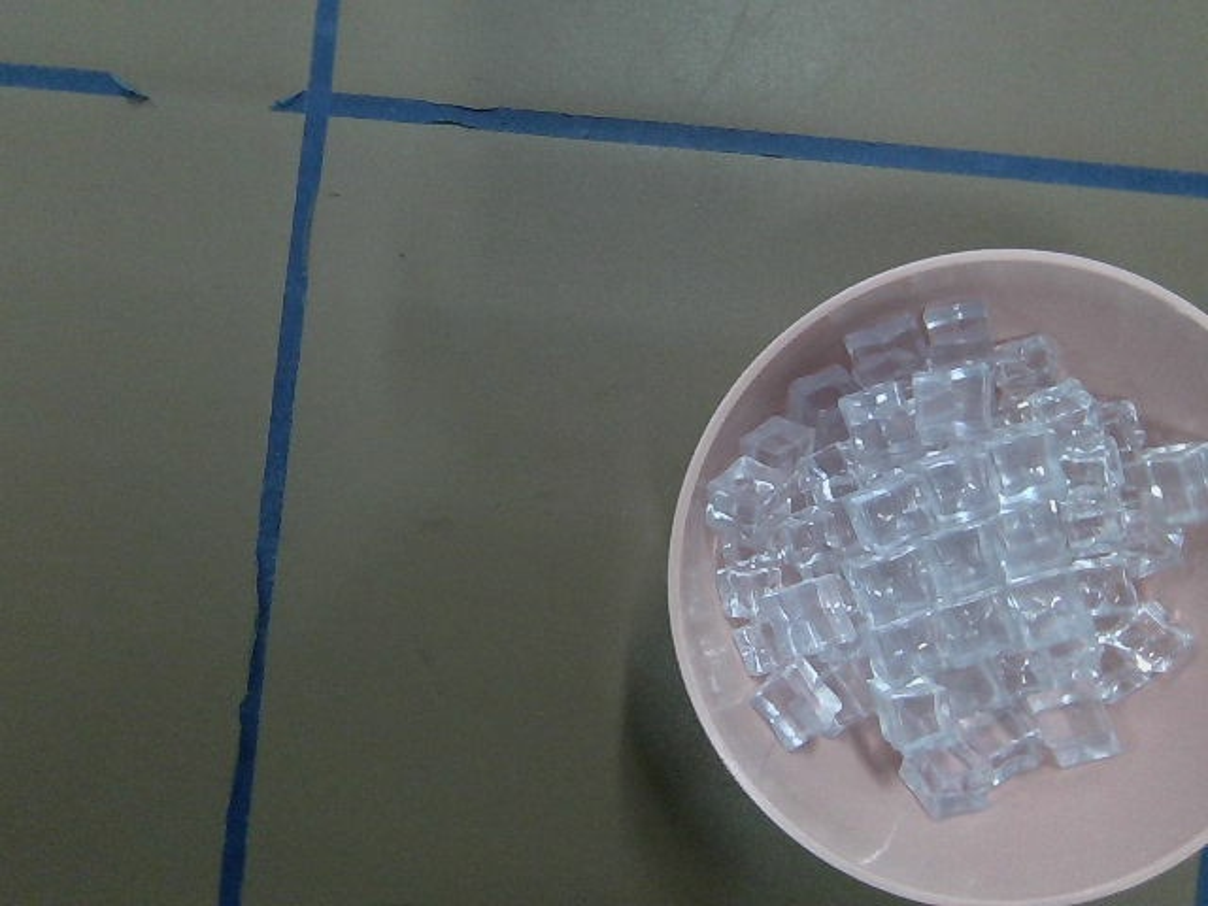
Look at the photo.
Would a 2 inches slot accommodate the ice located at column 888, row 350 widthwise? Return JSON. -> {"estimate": true}
